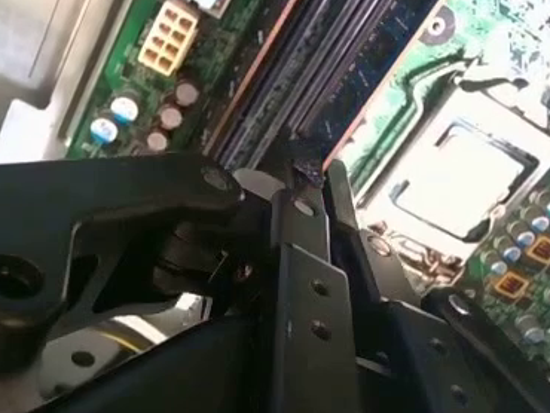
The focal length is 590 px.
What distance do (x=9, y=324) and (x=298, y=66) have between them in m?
0.126

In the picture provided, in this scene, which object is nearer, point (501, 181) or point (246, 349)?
point (246, 349)

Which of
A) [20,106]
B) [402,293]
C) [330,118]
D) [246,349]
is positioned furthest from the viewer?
[20,106]

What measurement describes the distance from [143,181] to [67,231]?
20mm

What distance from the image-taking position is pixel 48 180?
0.088 metres

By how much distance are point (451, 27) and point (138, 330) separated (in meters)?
0.158

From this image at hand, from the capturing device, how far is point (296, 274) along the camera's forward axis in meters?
0.095

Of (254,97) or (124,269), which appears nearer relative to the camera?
(124,269)

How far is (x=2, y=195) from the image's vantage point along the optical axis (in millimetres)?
81

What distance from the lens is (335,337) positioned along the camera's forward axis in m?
0.083

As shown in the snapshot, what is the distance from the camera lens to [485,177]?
0.643 ft

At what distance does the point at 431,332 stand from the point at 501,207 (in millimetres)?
121

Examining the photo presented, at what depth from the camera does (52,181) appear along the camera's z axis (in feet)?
0.289

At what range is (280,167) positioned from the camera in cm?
14.9

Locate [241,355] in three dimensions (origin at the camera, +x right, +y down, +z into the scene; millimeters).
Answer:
(-5, 21, 82)

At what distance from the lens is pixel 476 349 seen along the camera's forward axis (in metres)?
0.105

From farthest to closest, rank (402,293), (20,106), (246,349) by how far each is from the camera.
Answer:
(20,106) → (402,293) → (246,349)

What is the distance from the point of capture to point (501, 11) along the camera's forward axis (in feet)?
0.566

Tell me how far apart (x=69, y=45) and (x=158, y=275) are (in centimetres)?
11.3

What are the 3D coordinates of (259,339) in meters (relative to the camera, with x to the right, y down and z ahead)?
(-0.002, 0.019, 0.084)

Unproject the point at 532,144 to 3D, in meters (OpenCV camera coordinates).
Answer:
(0.084, -0.020, 0.191)

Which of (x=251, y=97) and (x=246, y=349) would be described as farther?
(x=251, y=97)

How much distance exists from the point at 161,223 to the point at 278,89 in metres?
0.088
